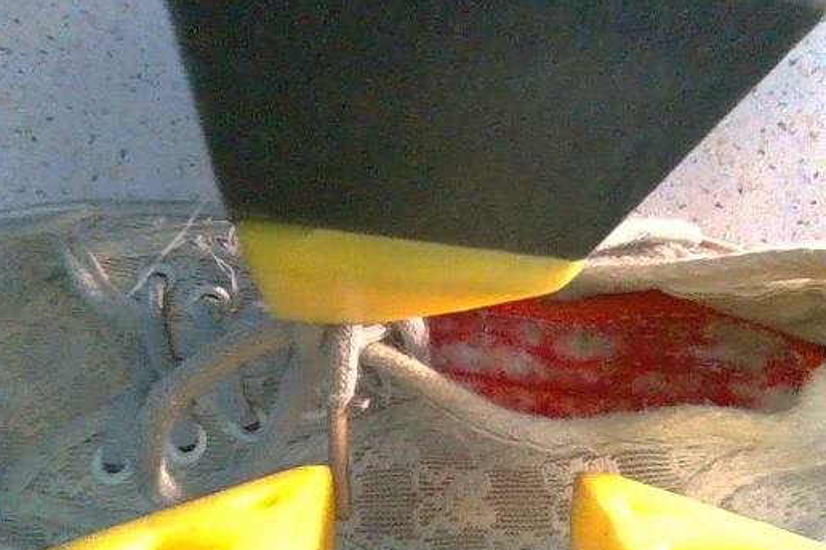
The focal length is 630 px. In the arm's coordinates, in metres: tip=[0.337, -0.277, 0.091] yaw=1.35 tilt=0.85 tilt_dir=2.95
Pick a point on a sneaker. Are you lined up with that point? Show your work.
Sneaker: pixel (117, 382)
Going straight down, the gripper lands at: (456, 510)
Offset right in the picture: about -0.080 m
Offset up in the picture: about 0.027 m
Picture right, in the arm's axes = (cos(yaw), sin(yaw)) = (cos(1.35), sin(1.35)) = (0.219, 0.976)
Picture up, in the arm's axes = (-sin(yaw), cos(yaw)) = (-0.976, 0.219)
Move = offset right * picture right + offset up * picture up = -0.080 * (0.219, 0.976) + 0.027 * (-0.976, 0.219) = (-0.044, -0.072) m
New position = tip + move = (0.337, -0.277) + (-0.044, -0.072) = (0.293, -0.349) m
Distance to move = sqrt((-0.044)^2 + (-0.072)^2) = 0.084 m
Lined up (within 0.02 m)? 0.084 >= 0.02, so no
